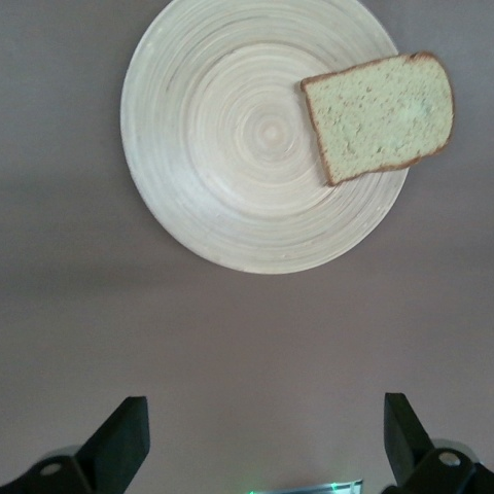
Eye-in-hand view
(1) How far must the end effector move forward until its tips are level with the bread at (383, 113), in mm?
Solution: 264 millimeters
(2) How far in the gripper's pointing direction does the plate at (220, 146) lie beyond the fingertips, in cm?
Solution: 28.4 centimeters
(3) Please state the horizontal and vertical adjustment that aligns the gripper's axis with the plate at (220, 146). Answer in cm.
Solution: left: 6.9 centimeters / up: 15.2 centimeters
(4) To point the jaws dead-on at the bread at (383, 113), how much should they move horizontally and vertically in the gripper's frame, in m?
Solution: right: 0.103 meters / up: 0.182 meters
